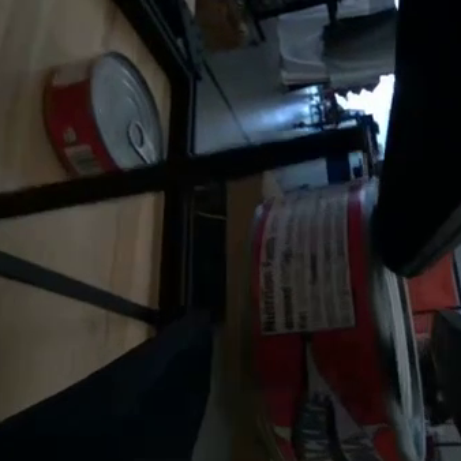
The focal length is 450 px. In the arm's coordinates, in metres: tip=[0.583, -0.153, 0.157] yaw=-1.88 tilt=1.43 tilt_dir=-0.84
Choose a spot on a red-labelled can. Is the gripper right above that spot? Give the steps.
Red-labelled can: pixel (332, 328)
Spot straight below the gripper: (321, 323)
Gap right in the picture ≈ -0.013 m, ignoring height (the point only appears right of the landing spot because of the viewpoint)
Gap up in the picture ≈ -0.008 m
Picture right, in the arm's axes = (cos(yaw), sin(yaw)) = (cos(-1.88), sin(-1.88)) = (-0.304, -0.953)
Picture up, in the arm's axes = (-sin(yaw), cos(yaw)) = (0.953, -0.304)
Move = gap right × picture right + gap up × picture up = -0.013 × (-0.304, -0.953) + (-0.008) × (0.953, -0.304) = (-0.004, 0.015) m
Target = tip + move = (0.583, -0.153) + (-0.004, 0.015) = (0.579, -0.138) m
Distance to move = √((-0.004)² + 0.015²) = 0.016 m
Lined up (within 0.02 m)? 0.016 < 0.02, so yes
